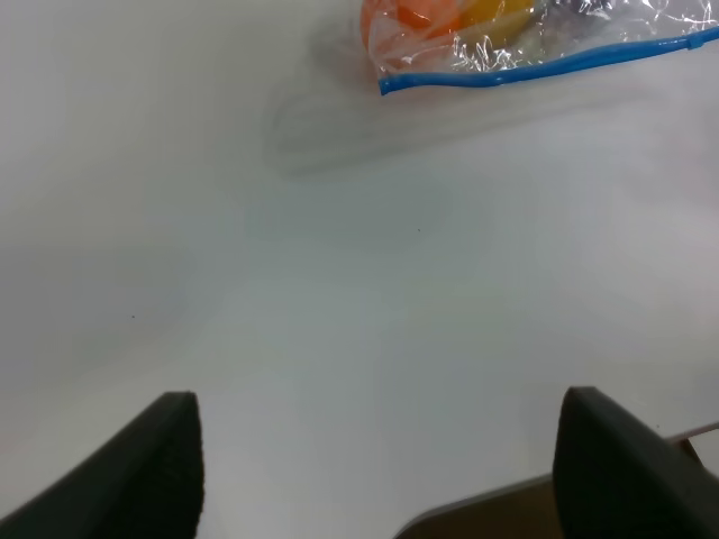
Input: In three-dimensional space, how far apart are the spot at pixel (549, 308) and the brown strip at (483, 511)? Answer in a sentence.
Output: From the spot at pixel (549, 308) to the brown strip at (483, 511) it is 14.0 cm.
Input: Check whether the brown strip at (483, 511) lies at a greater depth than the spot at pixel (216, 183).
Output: no
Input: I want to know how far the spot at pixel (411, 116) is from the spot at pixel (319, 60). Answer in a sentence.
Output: Measured point to point, the spot at pixel (411, 116) and the spot at pixel (319, 60) are 10.4 cm apart.
